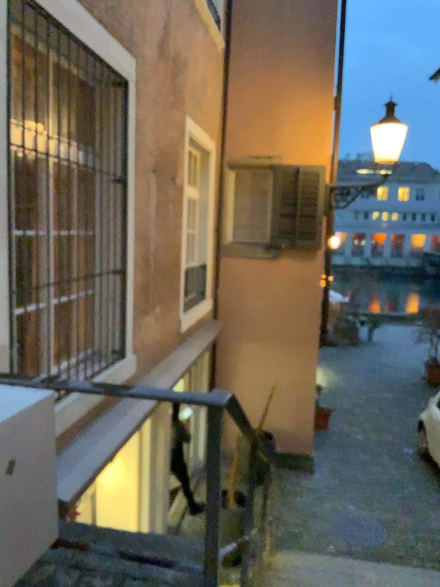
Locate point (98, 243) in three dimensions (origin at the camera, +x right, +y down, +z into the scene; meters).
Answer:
(-0.83, -0.30, 3.41)

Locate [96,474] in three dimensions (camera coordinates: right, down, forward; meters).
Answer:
(-0.70, 1.06, 2.81)

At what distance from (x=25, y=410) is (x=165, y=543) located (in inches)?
47.1

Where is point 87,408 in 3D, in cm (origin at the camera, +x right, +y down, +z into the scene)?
(-90, 82, 336)

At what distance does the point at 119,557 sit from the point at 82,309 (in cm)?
163

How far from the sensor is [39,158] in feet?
8.32

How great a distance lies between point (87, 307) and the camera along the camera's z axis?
327 cm

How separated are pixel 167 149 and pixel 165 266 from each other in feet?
3.75

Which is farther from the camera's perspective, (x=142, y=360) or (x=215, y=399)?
(x=142, y=360)

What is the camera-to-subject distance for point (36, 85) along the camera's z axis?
250cm

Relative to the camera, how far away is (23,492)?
1.12 m

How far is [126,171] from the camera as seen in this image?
12.5 feet

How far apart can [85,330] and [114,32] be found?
2.04 m

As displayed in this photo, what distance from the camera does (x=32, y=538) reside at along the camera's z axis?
118cm

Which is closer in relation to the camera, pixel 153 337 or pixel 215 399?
pixel 215 399

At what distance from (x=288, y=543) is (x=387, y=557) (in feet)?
2.62

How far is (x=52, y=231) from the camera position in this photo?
287 cm

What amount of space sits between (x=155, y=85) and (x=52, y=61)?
183 cm

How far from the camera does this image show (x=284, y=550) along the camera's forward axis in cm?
415

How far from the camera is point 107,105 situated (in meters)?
3.45
